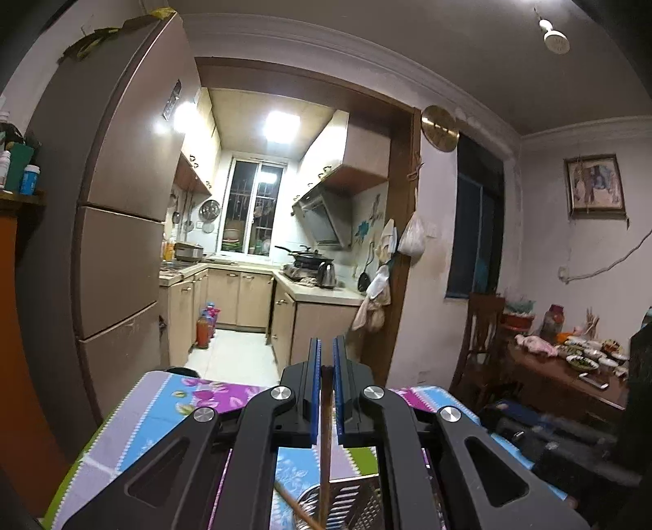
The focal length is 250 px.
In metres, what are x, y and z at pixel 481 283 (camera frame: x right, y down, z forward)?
(1.358, 0.049, 1.873)

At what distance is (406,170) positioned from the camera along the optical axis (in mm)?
1448

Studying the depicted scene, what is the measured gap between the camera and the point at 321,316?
162.6 centimetres

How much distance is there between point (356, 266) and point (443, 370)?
1.123 m

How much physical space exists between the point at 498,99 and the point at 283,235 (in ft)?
10.020

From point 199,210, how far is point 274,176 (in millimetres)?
1154

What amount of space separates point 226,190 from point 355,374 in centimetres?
355.8

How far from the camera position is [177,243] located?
96.64 inches

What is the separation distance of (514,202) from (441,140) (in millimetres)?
1073

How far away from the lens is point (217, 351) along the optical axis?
2.224 meters

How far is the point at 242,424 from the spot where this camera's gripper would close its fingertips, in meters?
0.073

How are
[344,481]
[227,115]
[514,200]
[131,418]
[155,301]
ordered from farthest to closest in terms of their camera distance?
[227,115], [514,200], [155,301], [131,418], [344,481]

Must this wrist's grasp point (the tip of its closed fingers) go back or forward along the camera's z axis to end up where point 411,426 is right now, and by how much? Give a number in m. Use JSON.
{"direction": "back", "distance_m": 0.069}

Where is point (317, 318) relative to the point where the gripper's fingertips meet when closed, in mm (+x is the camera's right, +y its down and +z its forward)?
(-49, 227, 1489)

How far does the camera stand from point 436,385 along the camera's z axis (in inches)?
66.19

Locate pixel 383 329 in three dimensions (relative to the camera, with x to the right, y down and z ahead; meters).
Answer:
(0.373, 0.327, 1.549)

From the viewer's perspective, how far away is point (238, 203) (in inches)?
127.52

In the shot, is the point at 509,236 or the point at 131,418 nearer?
the point at 131,418

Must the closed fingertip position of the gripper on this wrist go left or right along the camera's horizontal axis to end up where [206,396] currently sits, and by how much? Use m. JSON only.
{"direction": "left", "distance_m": 0.251}

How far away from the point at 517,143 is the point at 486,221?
1.032m

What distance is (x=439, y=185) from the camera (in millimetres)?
1465

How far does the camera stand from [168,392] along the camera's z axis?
1.362ft

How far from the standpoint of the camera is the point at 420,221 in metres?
1.399

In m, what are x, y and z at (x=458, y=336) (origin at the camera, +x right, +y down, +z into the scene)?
(1.021, 0.449, 1.692)

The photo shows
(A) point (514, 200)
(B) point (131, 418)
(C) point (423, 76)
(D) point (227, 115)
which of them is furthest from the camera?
(D) point (227, 115)

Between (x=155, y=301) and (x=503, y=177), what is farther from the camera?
(x=503, y=177)

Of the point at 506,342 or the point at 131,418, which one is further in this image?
the point at 506,342
